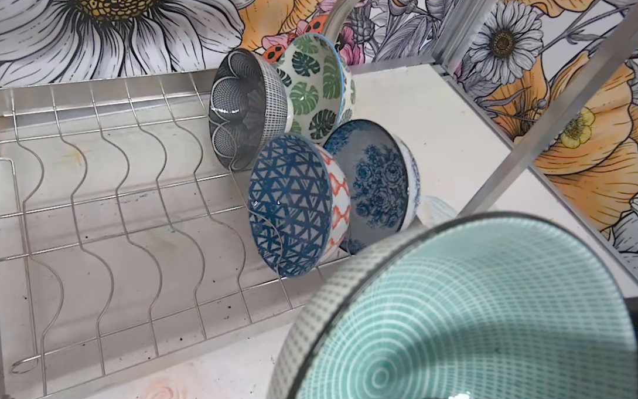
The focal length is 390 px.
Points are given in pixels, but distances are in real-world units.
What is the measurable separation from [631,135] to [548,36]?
0.180m

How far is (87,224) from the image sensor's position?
0.365m

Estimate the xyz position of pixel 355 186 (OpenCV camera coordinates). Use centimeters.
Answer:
(3.5, -1.2, 42.8)

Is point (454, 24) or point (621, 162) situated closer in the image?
point (621, 162)

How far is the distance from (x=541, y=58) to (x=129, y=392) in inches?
28.03

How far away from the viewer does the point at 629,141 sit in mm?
603

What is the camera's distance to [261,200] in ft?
1.264

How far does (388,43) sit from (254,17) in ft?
0.899

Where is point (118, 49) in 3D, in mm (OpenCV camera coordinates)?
(-240, -166, 452)

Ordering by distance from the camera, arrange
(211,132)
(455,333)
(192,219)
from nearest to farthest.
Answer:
(455,333), (192,219), (211,132)

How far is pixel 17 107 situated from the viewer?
36.9 cm

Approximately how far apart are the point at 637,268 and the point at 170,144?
2.206 feet

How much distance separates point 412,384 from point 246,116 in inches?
13.58

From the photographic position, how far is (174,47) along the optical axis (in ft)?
1.602

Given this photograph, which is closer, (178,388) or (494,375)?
(494,375)

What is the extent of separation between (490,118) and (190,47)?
0.502m

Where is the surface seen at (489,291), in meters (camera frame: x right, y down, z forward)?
(0.051, 0.027, 0.127)

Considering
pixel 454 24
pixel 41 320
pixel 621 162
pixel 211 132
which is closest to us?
pixel 41 320

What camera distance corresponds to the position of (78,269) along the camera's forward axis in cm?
33.7

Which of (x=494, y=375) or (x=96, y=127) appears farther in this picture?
(x=96, y=127)

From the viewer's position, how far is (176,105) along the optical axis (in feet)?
1.486

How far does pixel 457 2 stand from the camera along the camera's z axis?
72.3cm

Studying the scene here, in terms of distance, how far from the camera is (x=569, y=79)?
2.122 ft
